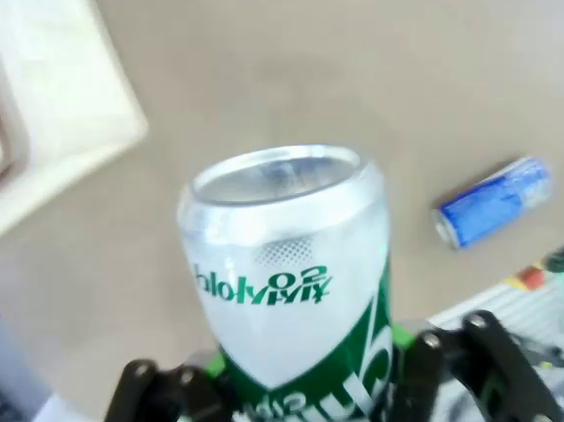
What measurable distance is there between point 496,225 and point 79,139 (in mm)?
434

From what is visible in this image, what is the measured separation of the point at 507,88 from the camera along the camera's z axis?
1.043 ft

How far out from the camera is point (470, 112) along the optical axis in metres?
0.33

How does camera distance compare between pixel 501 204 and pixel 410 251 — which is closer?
pixel 501 204

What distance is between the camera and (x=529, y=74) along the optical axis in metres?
0.31

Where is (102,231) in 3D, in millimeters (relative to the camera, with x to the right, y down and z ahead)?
(-200, 22, 368)

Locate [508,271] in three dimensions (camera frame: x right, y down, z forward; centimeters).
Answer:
(28.7, 7.6, 38.8)

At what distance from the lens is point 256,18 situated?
11.76 inches

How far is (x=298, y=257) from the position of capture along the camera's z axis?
0.08m

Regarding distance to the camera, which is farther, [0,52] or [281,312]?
[0,52]

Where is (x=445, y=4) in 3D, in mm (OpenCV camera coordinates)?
(162, -206, 291)

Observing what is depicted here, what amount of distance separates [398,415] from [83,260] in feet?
1.32

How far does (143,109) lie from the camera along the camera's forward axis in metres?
0.33

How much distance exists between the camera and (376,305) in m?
0.09

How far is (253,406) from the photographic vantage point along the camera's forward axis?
0.331 ft

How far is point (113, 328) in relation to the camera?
40.9 cm

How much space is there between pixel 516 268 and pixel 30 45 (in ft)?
2.08

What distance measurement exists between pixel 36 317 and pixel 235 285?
48.0 cm

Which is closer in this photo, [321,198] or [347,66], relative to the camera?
[321,198]

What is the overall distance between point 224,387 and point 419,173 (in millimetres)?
307

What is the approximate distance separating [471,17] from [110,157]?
399 millimetres
